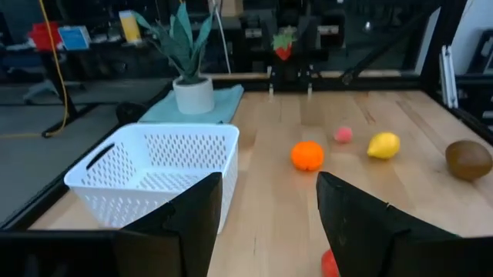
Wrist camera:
> sideways move needed to align with the red fruit seen at (329, 265) (millimetres)? Tell me briefly.
67 millimeters to the right, approximately.
> Tell me the sideways offset of the brown kiwi seen at (470, 161) relative to the end effector. Measure in millimetres. Tell me briefly.
Looks like 306 millimeters to the right.
> What's the forward offset of the red fruit seen at (329, 265) from the fingertips along the tool axis (millimetres)? Tell me briefly.
88 millimeters in the pointing direction.
> Work out how far the brown kiwi seen at (470, 161) is from the camera's viewpoint. Measure in millimetres. Tell me briefly.
Approximately 354 millimeters.
